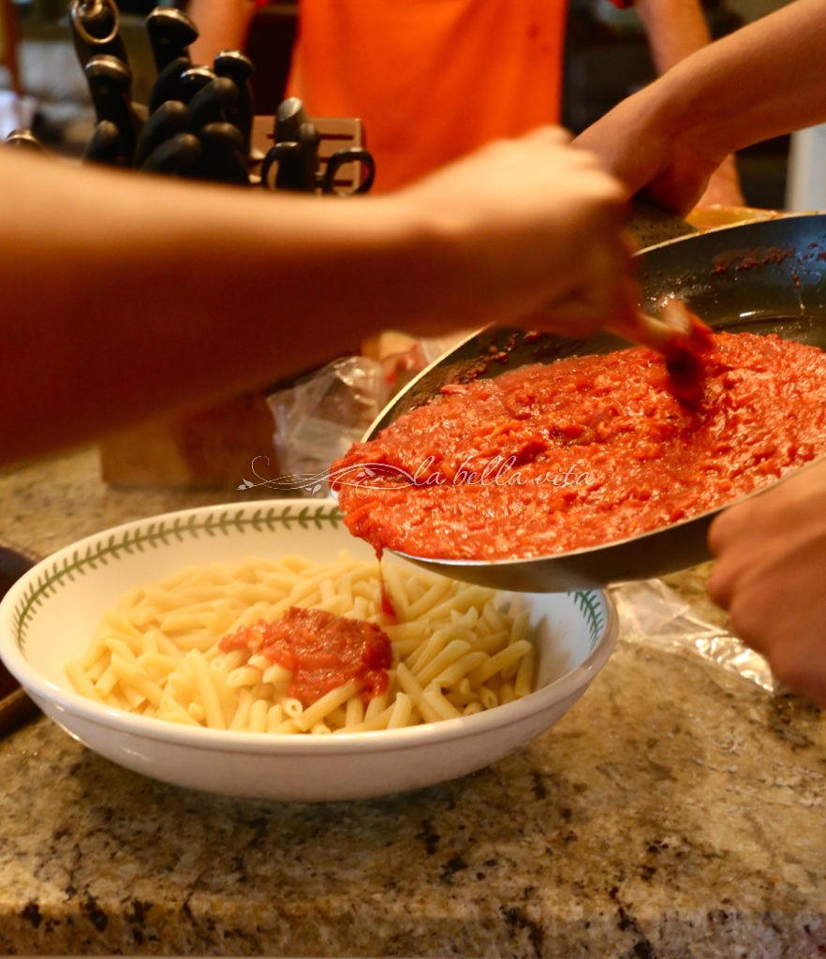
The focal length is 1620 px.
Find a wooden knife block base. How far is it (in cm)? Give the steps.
Pixel: (194, 448)
Opposite edges: (102, 465), (274, 431)
Size in the image = √((274 − 102)² + (465 − 431)²) = 175 px
True size ≈ 12.0 cm
Distance = focal length × true size ÷ size in the image = 1620 × 12.0 ÷ 175 = 111.1 cm
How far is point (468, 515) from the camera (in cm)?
76.9
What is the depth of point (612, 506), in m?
0.76
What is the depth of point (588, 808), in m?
0.78
